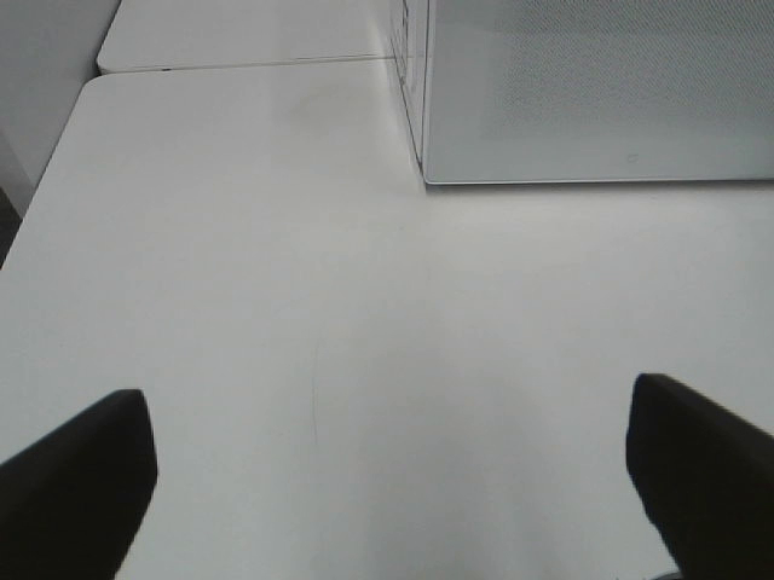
what's the side-to-side gap from the fingers to the microwave located at 527,91
Use centimeters. Answer: right: 11.8
How far forward until the jaws are level with the microwave located at 527,91 (centimeters)? Just the number. Answer: 38.4
up/down in my cam frame to face the microwave located at 527,91 Answer: up
